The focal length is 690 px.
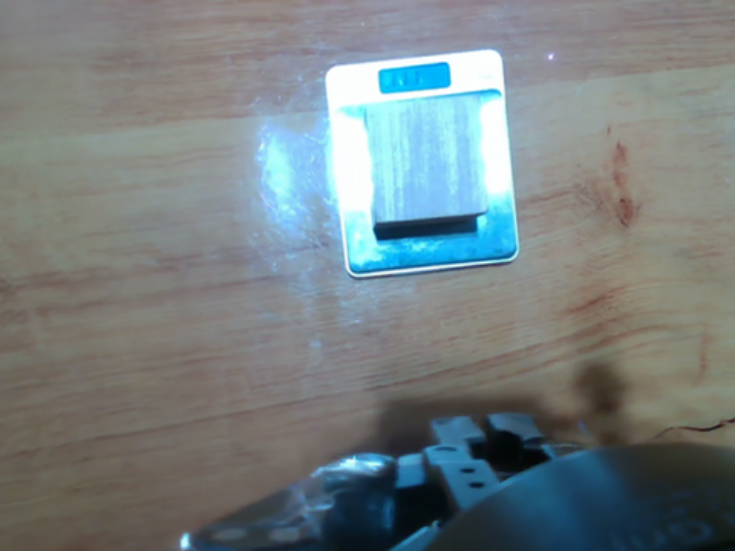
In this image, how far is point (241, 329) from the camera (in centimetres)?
43.0

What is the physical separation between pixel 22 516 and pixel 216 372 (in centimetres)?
15.0

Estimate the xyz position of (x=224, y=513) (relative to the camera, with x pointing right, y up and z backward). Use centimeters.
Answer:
(-8.9, -14.8, -43.0)

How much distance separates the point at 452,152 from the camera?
36.0 centimetres

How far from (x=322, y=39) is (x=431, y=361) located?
0.210 m

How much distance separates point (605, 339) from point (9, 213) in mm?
376

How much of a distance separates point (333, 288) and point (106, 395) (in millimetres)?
156

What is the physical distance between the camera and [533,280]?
0.430 meters

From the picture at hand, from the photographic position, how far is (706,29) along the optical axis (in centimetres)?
42.8

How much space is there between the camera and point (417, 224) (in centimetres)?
37.4

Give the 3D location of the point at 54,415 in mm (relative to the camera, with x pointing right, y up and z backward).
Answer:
(-194, -87, -430)

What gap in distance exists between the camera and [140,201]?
0.430 m

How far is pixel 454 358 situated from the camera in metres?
0.430

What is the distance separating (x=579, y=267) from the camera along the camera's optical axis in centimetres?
43.0

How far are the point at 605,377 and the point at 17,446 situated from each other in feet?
1.203

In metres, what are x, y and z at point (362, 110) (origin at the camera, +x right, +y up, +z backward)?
(-0.003, 0.099, -0.416)

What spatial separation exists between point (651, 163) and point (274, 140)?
232 mm

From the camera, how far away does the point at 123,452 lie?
1.411ft
